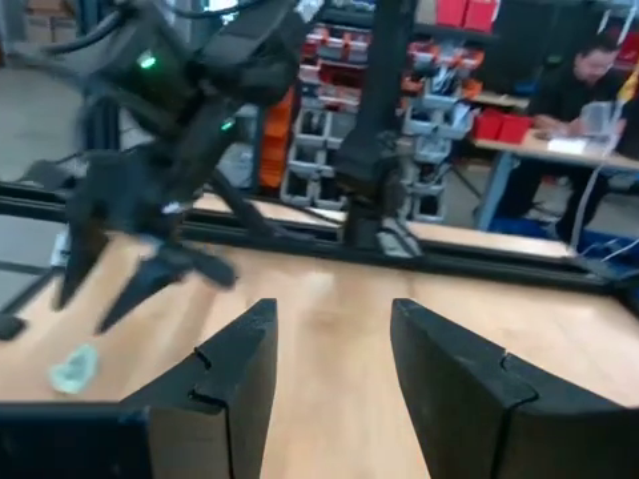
[request] The surface at column 562, row 222 and the packet located at column 73, row 370: distance?
A: 284.1 centimetres
B: 488.7 centimetres
C: 840.6 centimetres
[reply] A
[request] How far is the surface at column 171, row 36 to the surface at column 623, row 105?
A: 62.3 centimetres
B: 31.6 centimetres
C: 242.6 centimetres
D: 123.0 centimetres
[reply] C
[request] how far past the surface at column 171, row 36 is the packet located at column 73, row 370, depth-wise
A: 4.7 centimetres
B: 1.3 centimetres
C: 3.1 centimetres
D: 2.0 centimetres
[reply] A
[request] Checking: how far is the surface at column 623, row 105 from my camera right now?
A: 108.1 centimetres
B: 211.3 centimetres
C: 412.9 centimetres
D: 55.3 centimetres
[reply] B
[request] camera to the surface at column 465, row 269 distance pls
A: 61.4 centimetres
B: 39.6 centimetres
C: 95.1 centimetres
D: 147.4 centimetres
[reply] A
